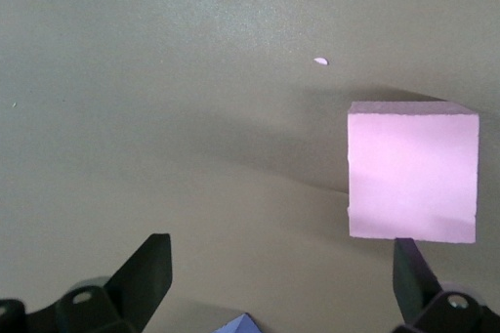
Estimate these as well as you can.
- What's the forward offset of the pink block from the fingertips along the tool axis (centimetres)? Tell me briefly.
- Something like 1.5 cm.
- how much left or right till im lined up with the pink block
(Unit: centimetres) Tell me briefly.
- That's 6.0 cm right.
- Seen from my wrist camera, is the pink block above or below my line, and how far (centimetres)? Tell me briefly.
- Target offset 4.5 cm up.
